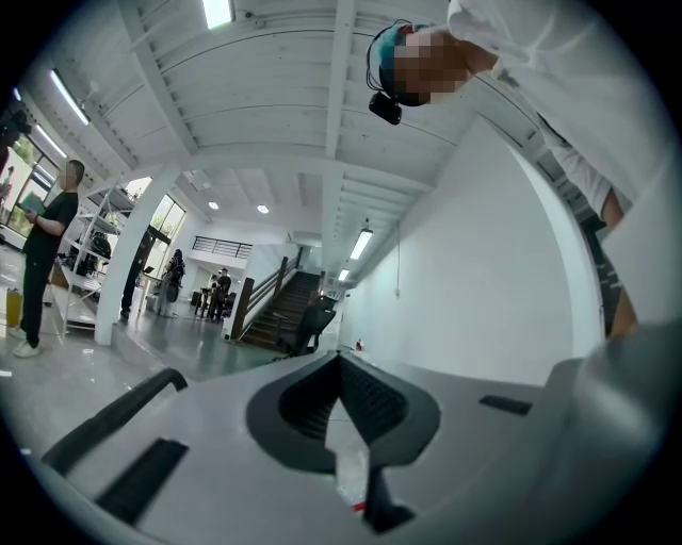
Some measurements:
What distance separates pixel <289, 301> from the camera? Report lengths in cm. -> approximately 427.1 cm
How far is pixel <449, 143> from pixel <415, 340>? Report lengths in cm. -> approximately 212.4 cm
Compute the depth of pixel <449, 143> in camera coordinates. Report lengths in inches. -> approximately 47.1 in
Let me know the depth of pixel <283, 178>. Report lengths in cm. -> approximately 295.8 cm
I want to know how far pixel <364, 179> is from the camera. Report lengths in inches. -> approximately 77.8 in
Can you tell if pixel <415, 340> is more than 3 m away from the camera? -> no
